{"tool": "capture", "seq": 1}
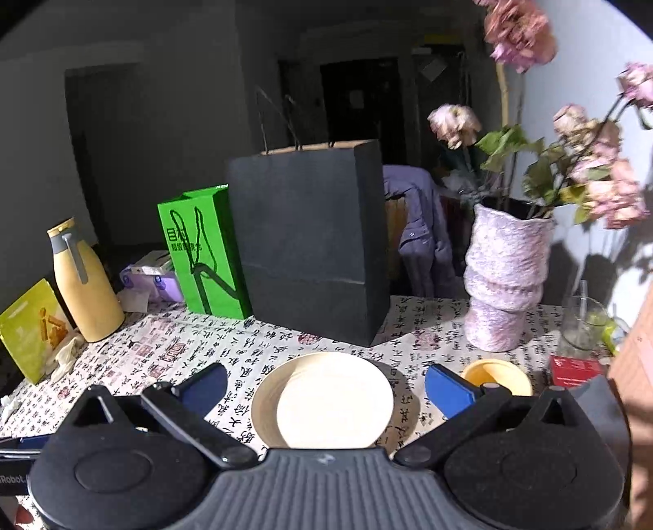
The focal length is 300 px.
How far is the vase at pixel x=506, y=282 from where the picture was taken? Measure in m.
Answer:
It's roughly 0.385 m from the lens.
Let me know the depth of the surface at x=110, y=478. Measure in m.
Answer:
The camera is 0.039 m from the surface at x=110, y=478.
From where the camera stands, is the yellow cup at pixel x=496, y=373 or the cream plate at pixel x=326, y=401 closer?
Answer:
The yellow cup is nearer.
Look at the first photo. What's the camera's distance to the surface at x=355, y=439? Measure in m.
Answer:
I'd say 0.372 m.
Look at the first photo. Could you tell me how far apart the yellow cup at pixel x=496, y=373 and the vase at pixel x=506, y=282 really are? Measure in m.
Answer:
Roughly 0.133 m.
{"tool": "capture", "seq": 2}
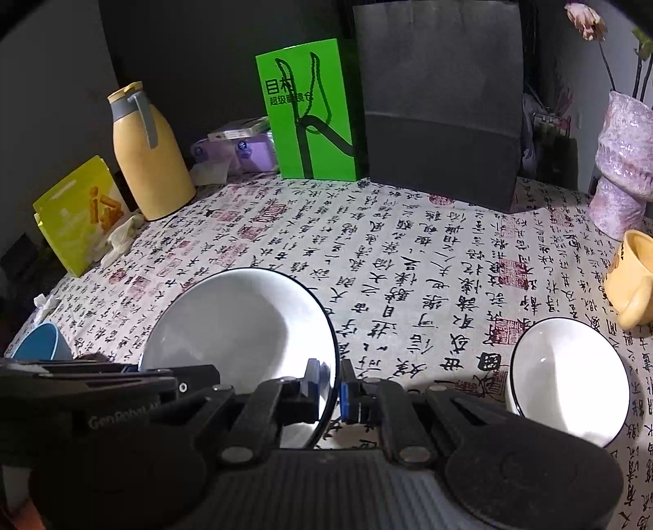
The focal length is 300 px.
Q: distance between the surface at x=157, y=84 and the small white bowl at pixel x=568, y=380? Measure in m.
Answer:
roughly 3.414 m
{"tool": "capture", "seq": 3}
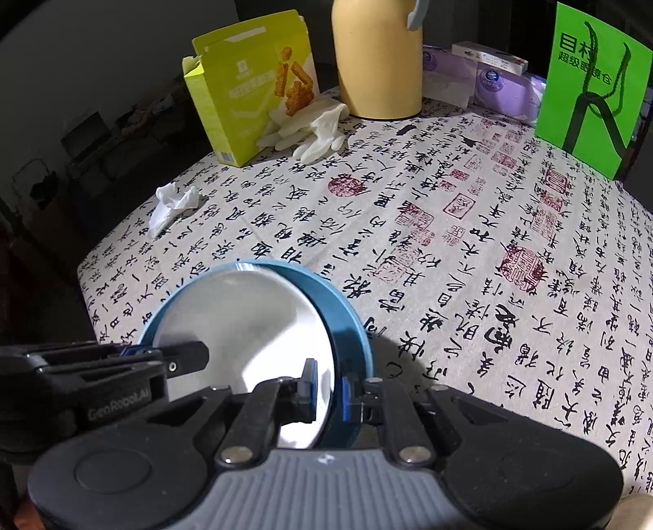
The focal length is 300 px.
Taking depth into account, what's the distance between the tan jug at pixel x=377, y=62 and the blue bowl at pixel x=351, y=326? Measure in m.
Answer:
Roughly 0.414 m in a straight line.
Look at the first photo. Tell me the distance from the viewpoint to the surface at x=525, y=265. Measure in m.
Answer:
Estimated at 0.364 m.
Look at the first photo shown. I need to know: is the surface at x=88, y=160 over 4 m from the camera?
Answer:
nope
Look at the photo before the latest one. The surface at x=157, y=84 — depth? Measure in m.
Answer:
That's 2.085 m.
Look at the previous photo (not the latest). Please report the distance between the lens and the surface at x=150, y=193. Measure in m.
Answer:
The camera is 0.554 m from the surface at x=150, y=193.
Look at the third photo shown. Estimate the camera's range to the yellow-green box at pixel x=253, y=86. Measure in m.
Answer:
It's roughly 0.335 m from the lens.
